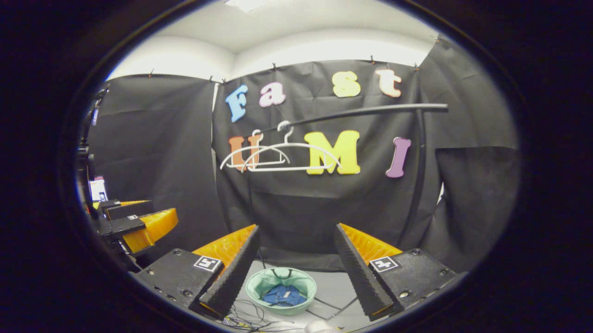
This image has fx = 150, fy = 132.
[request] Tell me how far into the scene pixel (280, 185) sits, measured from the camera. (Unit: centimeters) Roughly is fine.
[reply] 106
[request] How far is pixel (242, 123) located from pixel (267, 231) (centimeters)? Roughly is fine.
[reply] 105
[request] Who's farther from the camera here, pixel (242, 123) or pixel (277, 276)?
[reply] pixel (242, 123)
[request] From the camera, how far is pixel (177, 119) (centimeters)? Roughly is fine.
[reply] 82
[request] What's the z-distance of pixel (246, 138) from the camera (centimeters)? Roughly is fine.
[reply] 111
